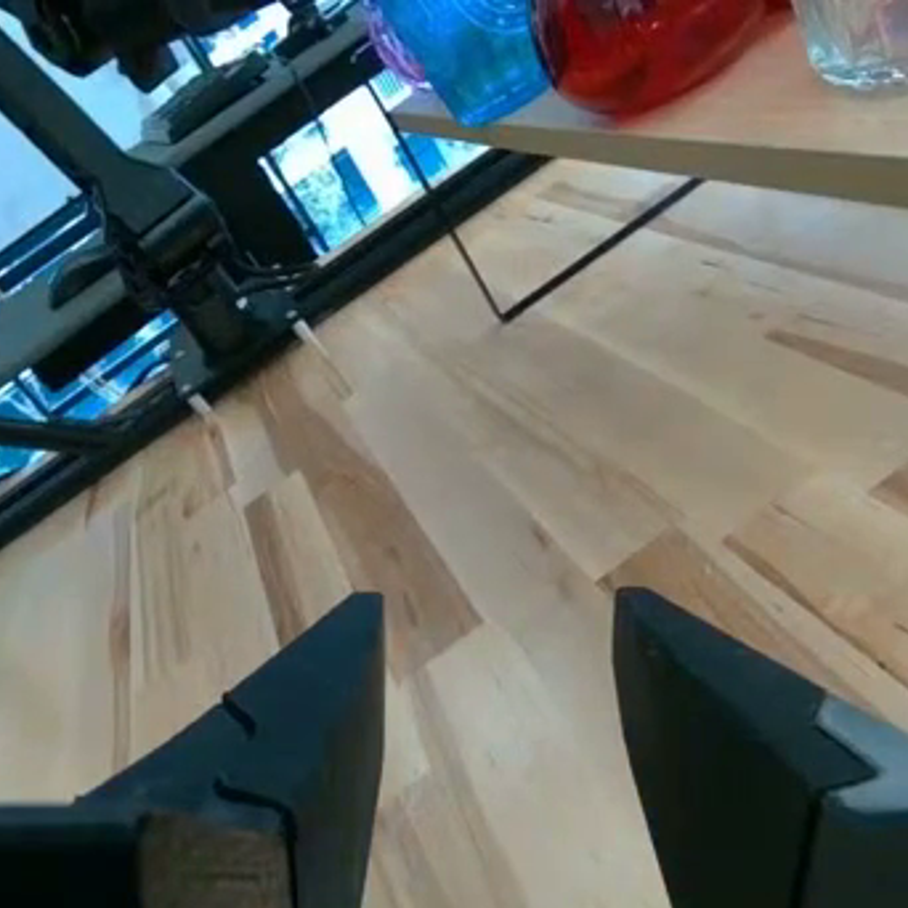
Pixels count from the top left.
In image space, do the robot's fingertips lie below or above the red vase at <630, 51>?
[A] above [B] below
[B] below

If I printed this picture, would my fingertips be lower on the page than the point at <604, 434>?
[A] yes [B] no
[A] yes

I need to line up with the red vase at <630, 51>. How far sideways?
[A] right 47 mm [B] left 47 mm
[A] right 47 mm

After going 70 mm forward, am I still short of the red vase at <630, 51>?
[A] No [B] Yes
[B] Yes

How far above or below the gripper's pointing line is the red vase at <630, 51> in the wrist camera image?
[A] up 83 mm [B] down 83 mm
[A] up 83 mm

